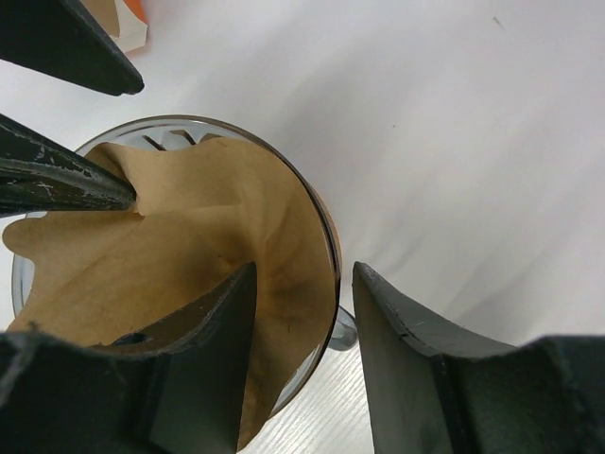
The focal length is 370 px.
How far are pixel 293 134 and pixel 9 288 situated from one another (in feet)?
0.823

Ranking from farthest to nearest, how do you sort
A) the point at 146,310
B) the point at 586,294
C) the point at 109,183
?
the point at 586,294 → the point at 146,310 → the point at 109,183

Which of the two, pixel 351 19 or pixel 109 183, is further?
pixel 351 19

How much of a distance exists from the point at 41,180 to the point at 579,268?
0.331 meters

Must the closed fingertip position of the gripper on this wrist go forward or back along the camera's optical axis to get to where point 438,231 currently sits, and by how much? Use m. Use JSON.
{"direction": "forward", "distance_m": 0.129}

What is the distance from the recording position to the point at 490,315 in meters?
0.276

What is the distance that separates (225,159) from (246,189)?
13mm

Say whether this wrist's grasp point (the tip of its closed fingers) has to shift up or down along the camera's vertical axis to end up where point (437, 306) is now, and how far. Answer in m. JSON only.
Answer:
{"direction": "down", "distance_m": 0.041}

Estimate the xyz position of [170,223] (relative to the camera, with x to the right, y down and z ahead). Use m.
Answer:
(-0.052, -0.002, 0.141)

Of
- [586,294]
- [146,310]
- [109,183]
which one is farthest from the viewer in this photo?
[586,294]

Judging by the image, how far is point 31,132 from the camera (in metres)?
0.094

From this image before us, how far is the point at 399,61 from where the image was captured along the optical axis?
0.928 feet

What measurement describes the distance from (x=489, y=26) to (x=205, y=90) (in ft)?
0.737

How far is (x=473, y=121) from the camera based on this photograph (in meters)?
0.280

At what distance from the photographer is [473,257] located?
0.277 m

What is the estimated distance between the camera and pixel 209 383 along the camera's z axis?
79mm

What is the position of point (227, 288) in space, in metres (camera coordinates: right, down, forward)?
(-0.024, 0.018, 0.114)

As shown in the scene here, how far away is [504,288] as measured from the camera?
27.6cm

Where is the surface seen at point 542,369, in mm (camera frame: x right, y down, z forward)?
(23, 14, 35)

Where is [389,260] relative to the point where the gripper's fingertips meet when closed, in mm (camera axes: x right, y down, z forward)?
(64, 7, 129)

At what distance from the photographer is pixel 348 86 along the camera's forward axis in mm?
284

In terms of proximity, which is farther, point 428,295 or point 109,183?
point 428,295

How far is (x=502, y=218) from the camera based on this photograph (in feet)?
0.910

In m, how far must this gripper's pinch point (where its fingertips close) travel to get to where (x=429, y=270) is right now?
0.160

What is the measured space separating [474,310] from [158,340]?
0.257 meters

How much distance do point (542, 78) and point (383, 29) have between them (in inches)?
5.01

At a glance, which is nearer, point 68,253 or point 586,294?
point 68,253
